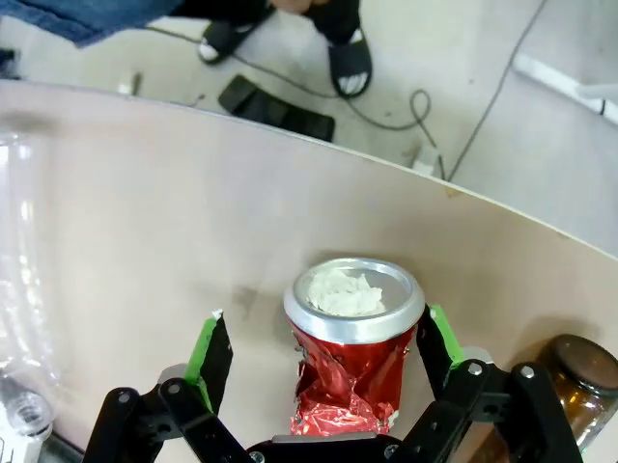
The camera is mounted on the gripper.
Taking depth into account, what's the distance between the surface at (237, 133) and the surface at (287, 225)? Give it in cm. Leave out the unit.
4.3
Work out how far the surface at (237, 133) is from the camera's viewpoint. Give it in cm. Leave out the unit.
13.7
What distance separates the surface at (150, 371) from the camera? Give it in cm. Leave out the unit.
19.1
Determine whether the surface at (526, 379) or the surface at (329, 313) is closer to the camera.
surface at (526, 379)
